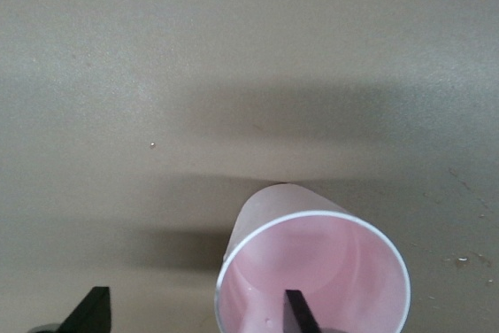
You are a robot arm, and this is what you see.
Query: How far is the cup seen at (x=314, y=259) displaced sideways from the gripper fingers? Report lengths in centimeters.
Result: Roughly 7.1 cm to the right for the cup seen at (x=314, y=259).
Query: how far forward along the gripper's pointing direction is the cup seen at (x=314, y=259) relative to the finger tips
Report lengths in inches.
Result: Approximately 2.1 in.
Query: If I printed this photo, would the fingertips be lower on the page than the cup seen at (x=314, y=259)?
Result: Yes.
